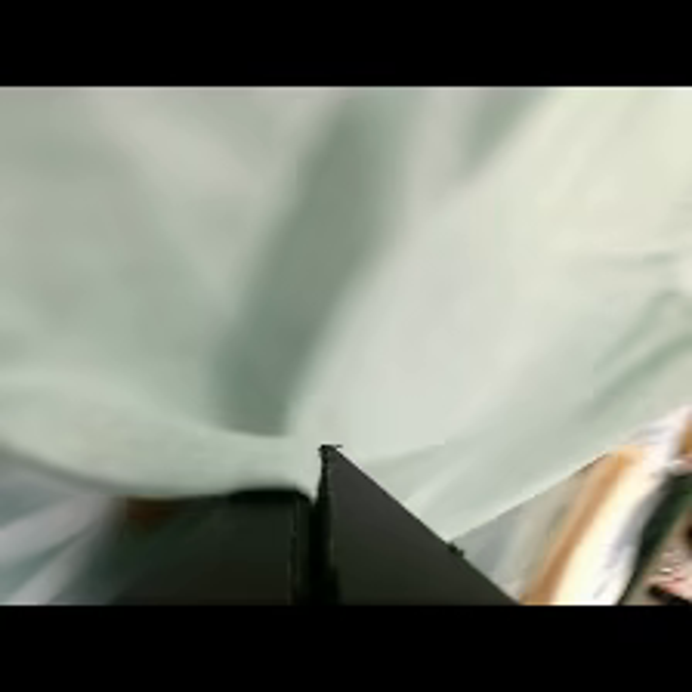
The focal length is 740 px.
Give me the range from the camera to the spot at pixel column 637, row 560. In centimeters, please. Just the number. 123.6
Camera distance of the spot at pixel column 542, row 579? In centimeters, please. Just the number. 78.5
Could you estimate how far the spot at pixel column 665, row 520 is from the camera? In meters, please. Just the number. 1.219
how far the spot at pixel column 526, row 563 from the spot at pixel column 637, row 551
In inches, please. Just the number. 23.9
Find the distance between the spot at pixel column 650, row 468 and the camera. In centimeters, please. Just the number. 89.3
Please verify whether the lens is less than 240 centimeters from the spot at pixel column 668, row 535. yes
